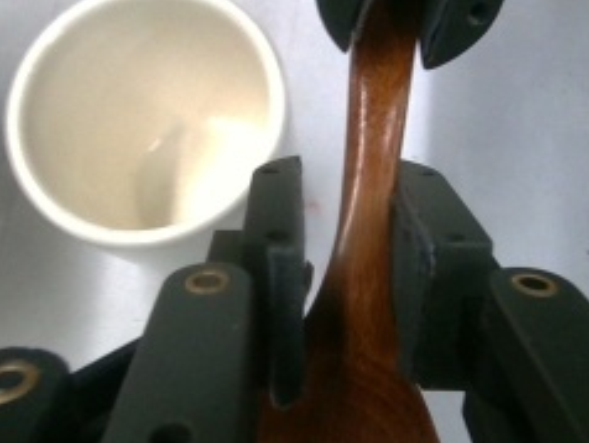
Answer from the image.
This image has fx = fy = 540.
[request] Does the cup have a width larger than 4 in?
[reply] No
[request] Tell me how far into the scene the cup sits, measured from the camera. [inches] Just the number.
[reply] 6.5
